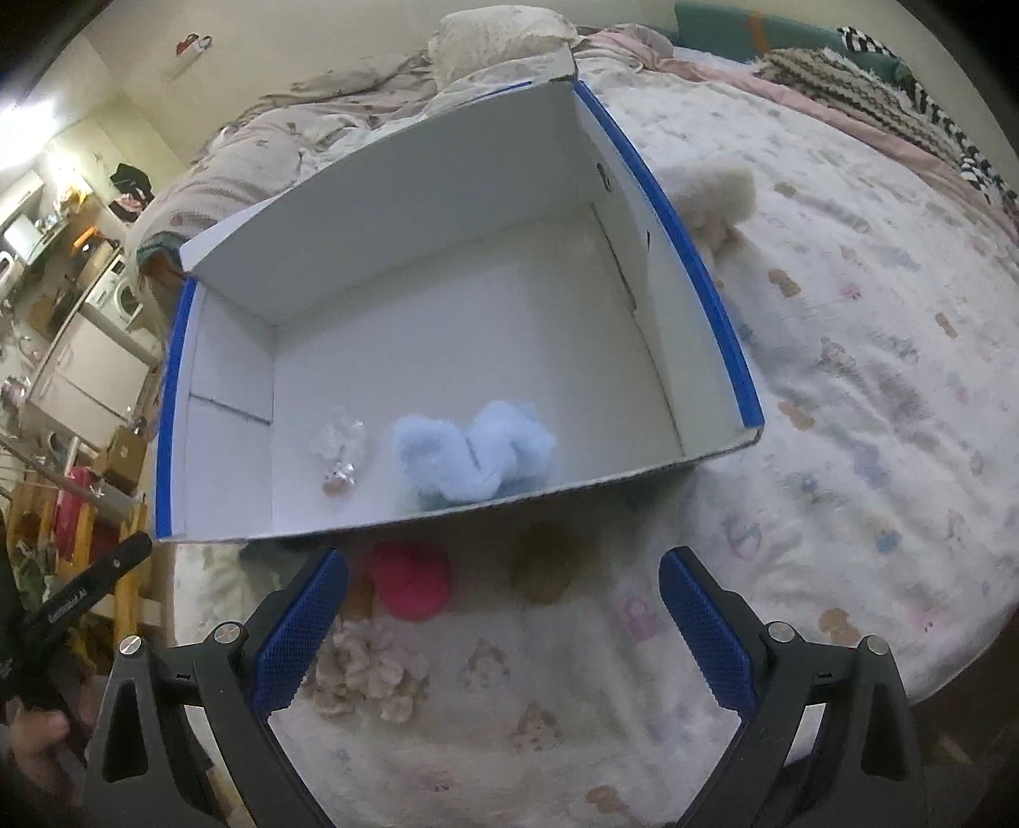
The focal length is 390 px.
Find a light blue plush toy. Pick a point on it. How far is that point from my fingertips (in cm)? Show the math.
Where the fingertips would meet: at (510, 549), depth ≈ 12.9 cm
Light blue plush toy: at (507, 449), depth ≈ 17.7 cm
Forward = object depth - fingertip depth = 17.7 - 12.9 = 4.8 cm
Right of the fingertips ≈ -0.1 cm
Down from the fingertips ≈ -3.3 cm
Straight-line distance = √(forward² + right² + down²) = √(4.8² + (-0.1)² + (-3.3)²) = 5.8 cm
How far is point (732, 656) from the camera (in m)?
0.062
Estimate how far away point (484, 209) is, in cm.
26.3
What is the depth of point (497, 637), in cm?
20.4
